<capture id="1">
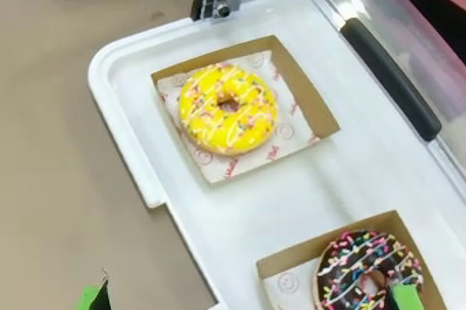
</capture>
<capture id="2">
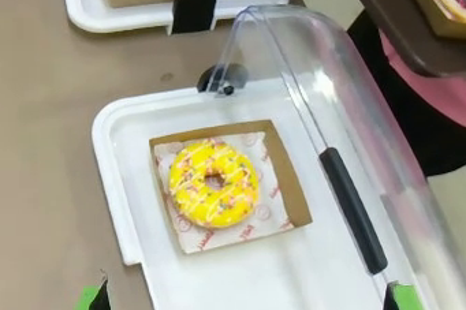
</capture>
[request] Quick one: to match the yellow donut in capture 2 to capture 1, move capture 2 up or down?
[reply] up
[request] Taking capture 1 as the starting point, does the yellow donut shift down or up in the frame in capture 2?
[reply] down
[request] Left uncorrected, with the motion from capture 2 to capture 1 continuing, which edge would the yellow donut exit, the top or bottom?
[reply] top
